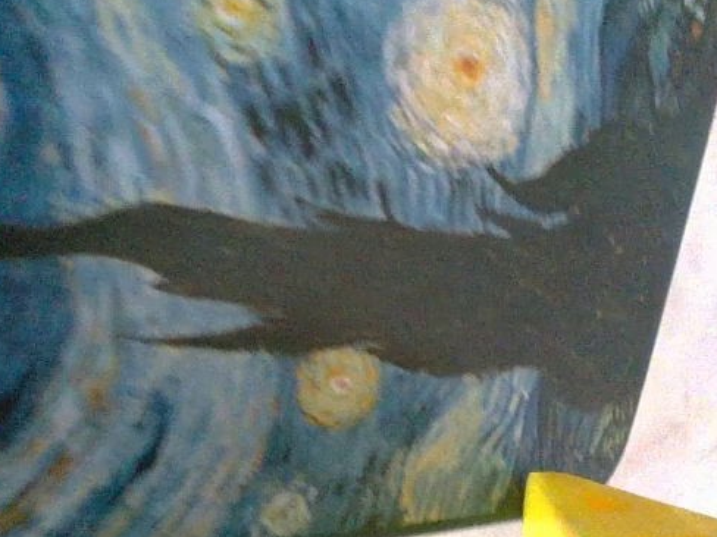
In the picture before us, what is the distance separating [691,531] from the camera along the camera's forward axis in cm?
6.9

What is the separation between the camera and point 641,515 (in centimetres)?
7.2

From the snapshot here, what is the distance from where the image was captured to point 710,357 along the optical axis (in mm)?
281

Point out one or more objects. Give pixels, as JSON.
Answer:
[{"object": "blue box", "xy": [276, 226]}]

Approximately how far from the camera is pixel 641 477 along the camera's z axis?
26.3 centimetres

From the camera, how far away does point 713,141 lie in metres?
0.247

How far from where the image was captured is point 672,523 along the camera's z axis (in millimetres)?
70
